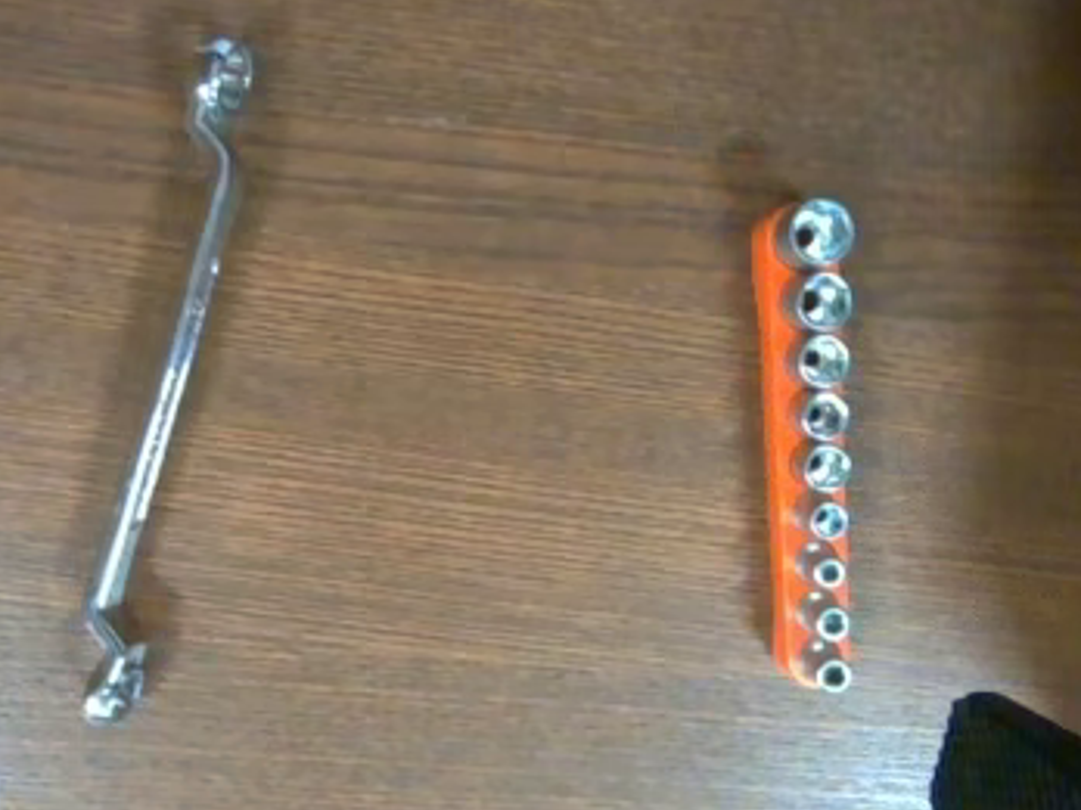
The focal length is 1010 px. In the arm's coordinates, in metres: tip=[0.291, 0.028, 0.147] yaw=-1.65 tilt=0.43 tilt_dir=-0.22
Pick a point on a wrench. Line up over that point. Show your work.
Wrench: pixel (222, 88)
Spot straight below the gripper: (425, 512)
Error right in the picture ≈ -0.048 m
Error up in the picture ≈ 0.102 m
Picture right, in the arm's axes = (cos(yaw), sin(yaw)) = (cos(-1.65), sin(-1.65)) = (-0.079, -0.997)
Picture up, in the arm's axes = (-sin(yaw), cos(yaw)) = (0.997, -0.079)
Move = error right · picture right + error up · picture up = -0.048 · (-0.079, -0.997) + 0.102 · (0.997, -0.079) = (0.105, 0.040) m
New position = tip + move = (0.291, 0.028) + (0.105, 0.040) = (0.396, 0.068) m
Distance to move = √(0.105² + 0.040²) = 0.112 m
Lined up before the move (within 0.02 m)? 0.112 ≥ 0.02, so no
